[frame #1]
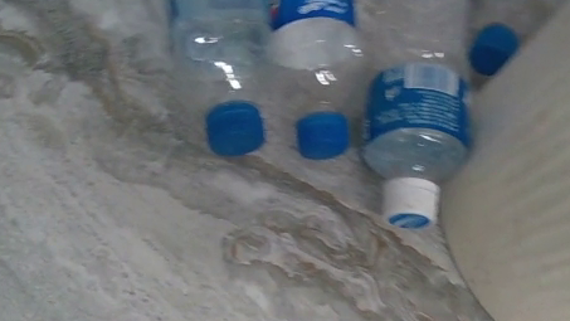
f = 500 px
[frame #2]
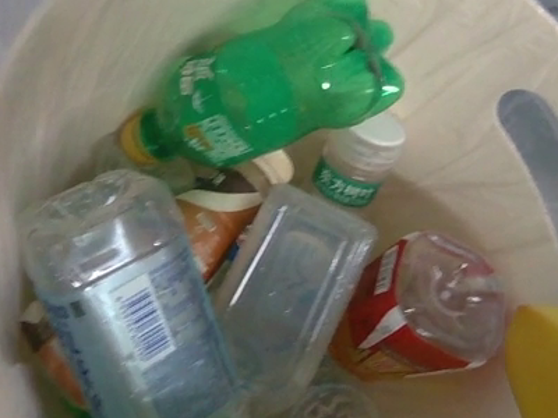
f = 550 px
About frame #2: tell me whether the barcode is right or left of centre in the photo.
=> left
